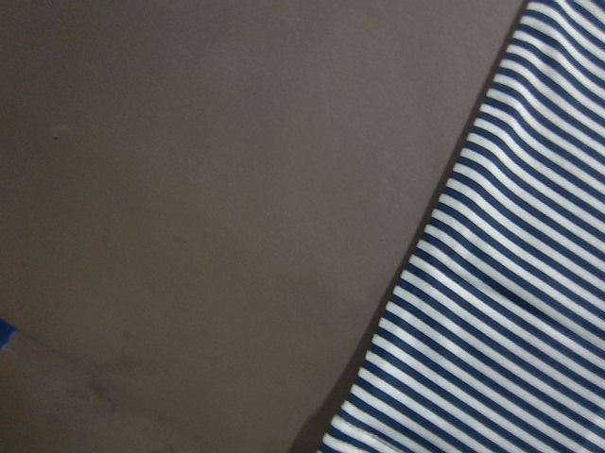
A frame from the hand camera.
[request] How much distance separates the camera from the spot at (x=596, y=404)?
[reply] The depth is 6.2 in.
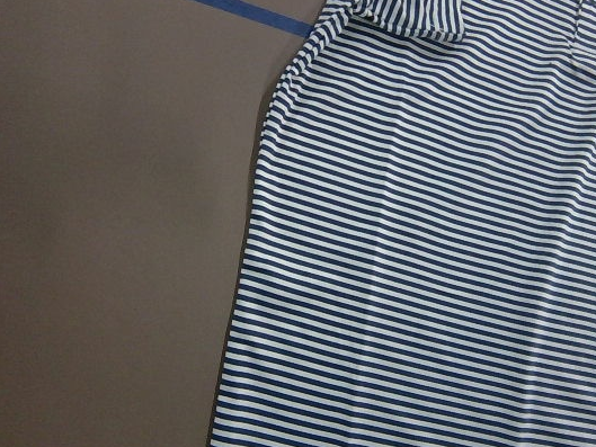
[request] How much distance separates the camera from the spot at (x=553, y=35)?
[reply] The depth is 14.9 in.
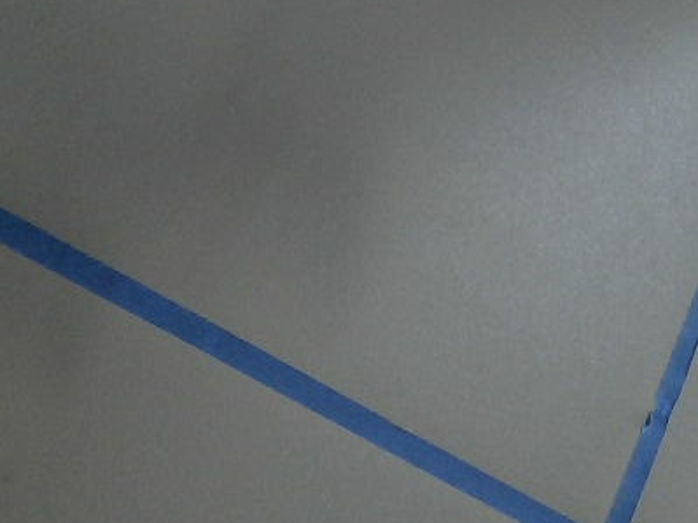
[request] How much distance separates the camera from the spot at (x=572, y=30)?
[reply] The depth is 12.9 in.
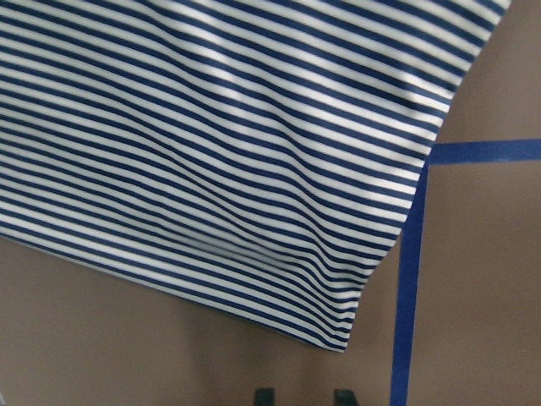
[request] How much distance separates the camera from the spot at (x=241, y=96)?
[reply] The depth is 7.0 in.
